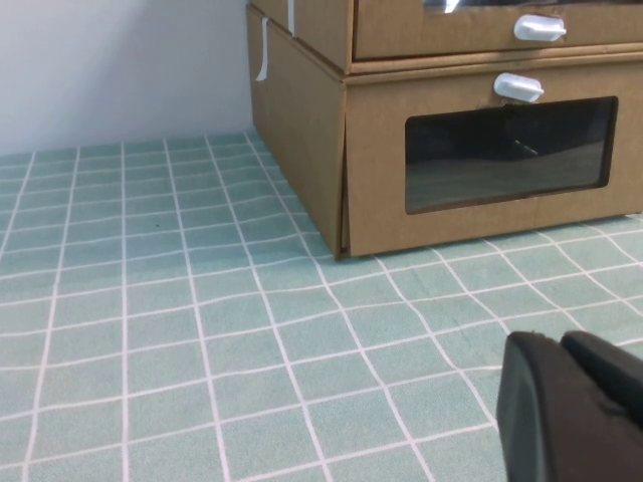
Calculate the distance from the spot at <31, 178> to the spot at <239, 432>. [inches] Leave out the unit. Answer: 17.2
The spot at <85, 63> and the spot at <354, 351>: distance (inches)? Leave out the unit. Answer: 19.5
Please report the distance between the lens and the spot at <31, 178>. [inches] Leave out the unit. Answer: 25.2
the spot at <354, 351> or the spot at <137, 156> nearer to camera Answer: spot at <354, 351>
